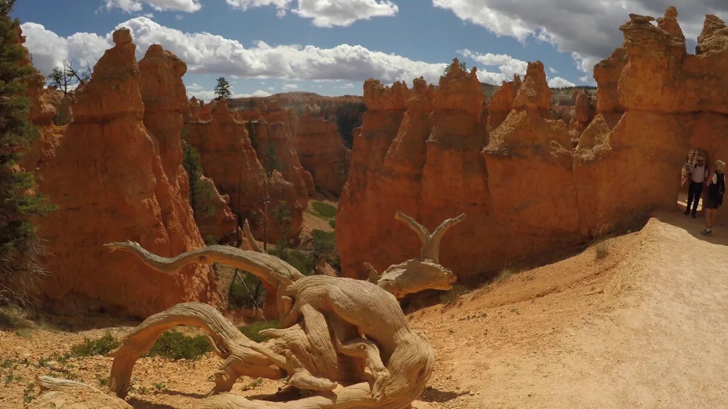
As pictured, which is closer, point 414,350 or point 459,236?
point 414,350

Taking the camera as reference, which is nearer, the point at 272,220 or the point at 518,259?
the point at 518,259

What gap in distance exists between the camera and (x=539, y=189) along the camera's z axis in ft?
51.7

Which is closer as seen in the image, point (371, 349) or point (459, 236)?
point (371, 349)

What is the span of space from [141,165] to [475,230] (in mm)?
9624

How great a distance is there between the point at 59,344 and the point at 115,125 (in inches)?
299

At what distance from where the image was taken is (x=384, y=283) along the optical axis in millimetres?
8416

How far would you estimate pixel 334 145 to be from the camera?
171ft

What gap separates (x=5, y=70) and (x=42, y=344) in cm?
605

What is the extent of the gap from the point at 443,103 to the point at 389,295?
11.5 meters

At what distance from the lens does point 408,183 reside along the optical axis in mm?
19014

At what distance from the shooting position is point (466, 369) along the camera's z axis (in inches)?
363

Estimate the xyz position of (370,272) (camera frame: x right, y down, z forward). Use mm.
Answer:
(92, 954, 8228)

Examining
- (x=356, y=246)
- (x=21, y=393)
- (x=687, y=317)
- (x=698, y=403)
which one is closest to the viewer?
(x=21, y=393)

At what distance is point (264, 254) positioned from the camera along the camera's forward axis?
331 inches

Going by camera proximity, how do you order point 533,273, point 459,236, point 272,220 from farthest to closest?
point 272,220 → point 459,236 → point 533,273

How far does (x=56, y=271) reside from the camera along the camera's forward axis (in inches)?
609

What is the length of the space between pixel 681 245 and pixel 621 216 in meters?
2.44

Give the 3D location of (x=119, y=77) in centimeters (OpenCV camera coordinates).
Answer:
(-662, -345, 1590)

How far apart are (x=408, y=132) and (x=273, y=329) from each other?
12.8m

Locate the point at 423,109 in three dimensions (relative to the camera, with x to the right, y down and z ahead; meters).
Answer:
(1.94, -3.11, 19.20)

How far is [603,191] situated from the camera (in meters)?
14.5

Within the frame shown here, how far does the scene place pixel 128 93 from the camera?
16.0m
